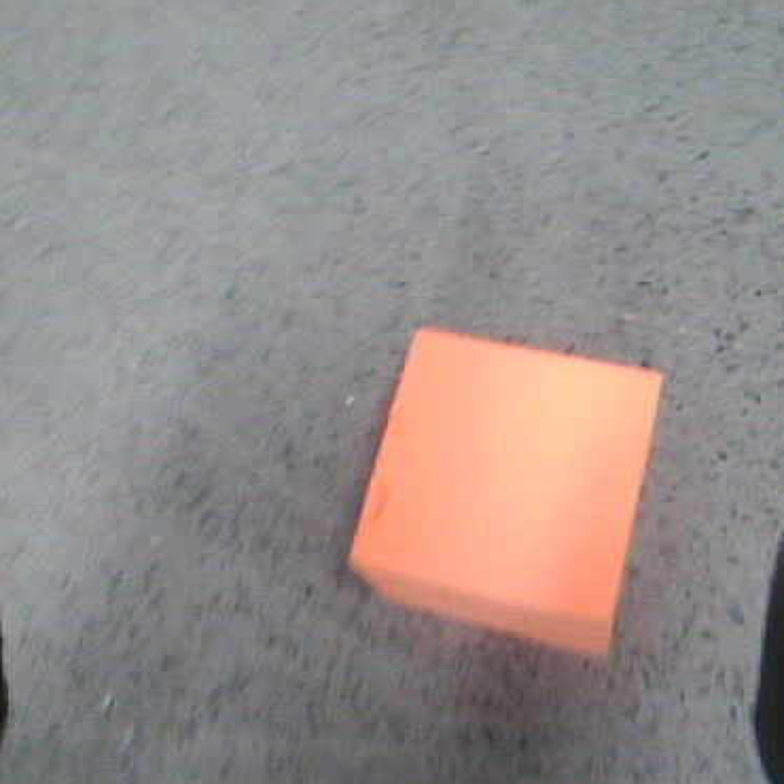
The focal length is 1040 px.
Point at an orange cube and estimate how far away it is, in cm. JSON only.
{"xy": [513, 486], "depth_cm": 24.0}
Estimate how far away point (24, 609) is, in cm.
31.9
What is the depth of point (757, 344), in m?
0.303
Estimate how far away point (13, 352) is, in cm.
35.4
